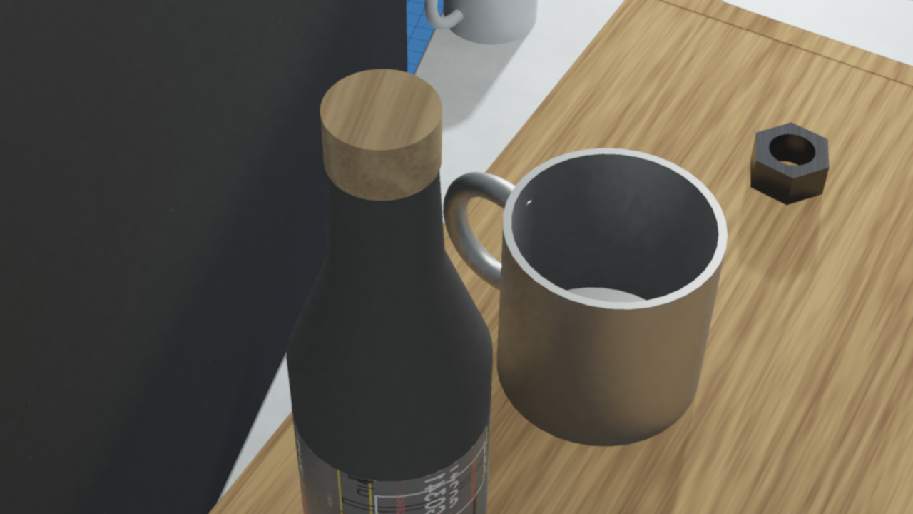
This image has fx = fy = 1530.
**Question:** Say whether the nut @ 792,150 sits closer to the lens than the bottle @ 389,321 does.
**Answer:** No

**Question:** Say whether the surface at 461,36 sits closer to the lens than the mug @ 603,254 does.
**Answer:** No

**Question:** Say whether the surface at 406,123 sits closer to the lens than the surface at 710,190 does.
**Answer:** Yes

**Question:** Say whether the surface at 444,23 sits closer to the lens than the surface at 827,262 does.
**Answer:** No

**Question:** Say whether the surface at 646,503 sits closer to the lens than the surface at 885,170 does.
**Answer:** Yes

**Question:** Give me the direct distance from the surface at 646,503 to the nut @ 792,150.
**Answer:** ~203 mm

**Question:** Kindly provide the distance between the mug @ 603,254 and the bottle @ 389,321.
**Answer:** ~233 mm

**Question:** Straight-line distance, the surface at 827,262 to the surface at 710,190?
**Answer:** ~63 mm

